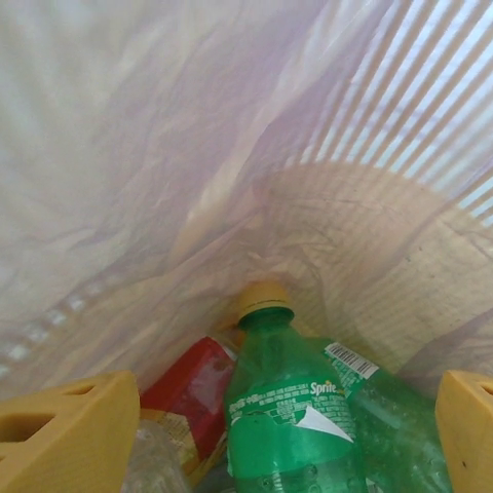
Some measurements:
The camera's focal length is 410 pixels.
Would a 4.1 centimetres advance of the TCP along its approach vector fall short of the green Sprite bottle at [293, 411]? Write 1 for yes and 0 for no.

1

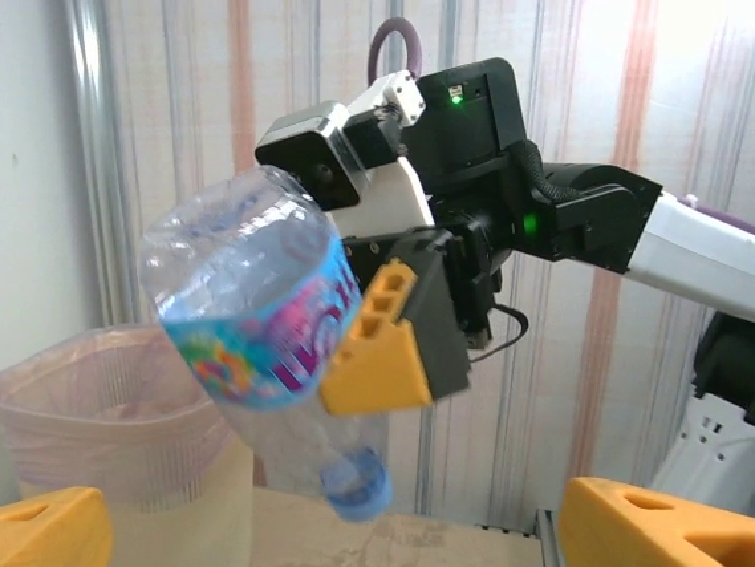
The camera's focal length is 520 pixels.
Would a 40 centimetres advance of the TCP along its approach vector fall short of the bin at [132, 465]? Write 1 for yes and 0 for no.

0

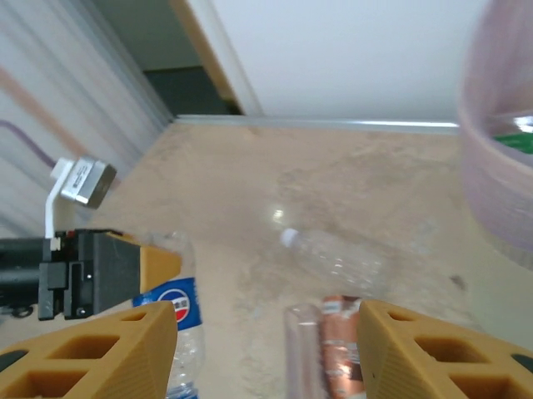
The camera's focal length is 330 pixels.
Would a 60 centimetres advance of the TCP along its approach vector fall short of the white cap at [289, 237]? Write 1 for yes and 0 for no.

0

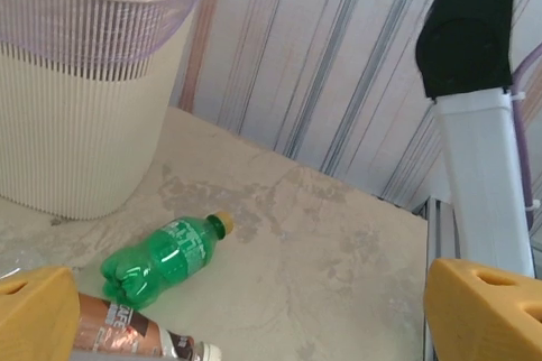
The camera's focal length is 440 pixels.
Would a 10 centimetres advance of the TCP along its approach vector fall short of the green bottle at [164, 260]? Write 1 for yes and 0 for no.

1

